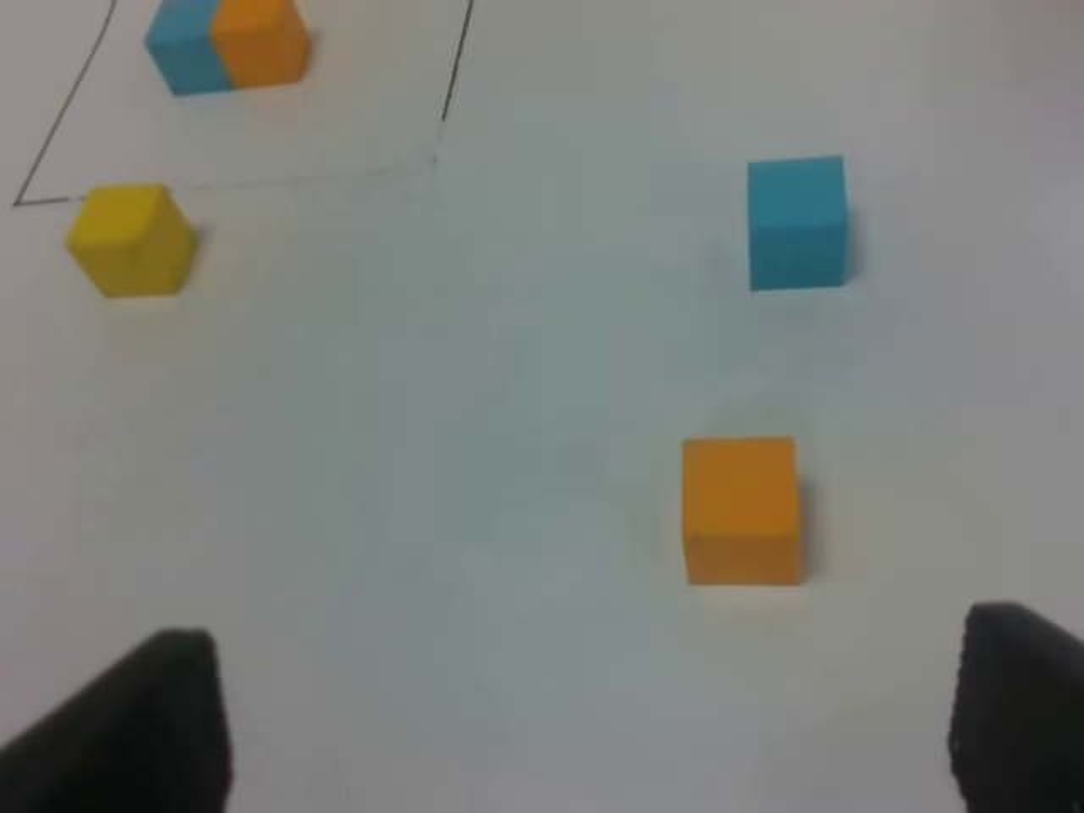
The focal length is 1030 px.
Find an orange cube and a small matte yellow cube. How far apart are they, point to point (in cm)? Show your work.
Orange cube: at (261, 38), depth ≈ 57.9 cm
Small matte yellow cube: at (129, 237), depth ≈ 48.3 cm
Gap across the image ≈ 13.2 cm
Depth gap = 57.9 − 48.3 = 9.6 cm
Straight-line distance = √(gap across the image² + depth gap²) = √(13.2² + 9.6²) = 16.3 cm
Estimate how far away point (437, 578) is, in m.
0.393
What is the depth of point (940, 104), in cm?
51.7
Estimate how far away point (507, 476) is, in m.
0.417
